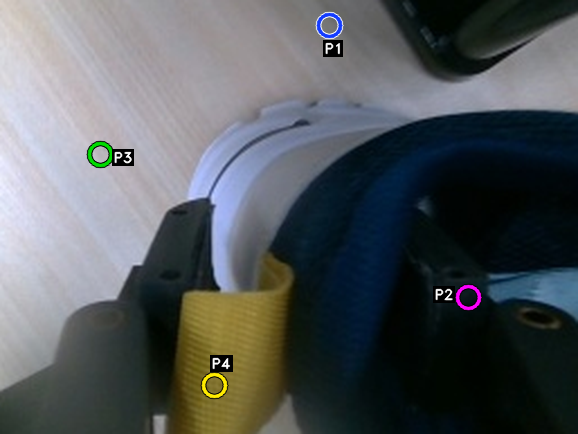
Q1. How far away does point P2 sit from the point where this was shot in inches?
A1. 3.0

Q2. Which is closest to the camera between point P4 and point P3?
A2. point P4

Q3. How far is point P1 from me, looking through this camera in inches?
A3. 6.3

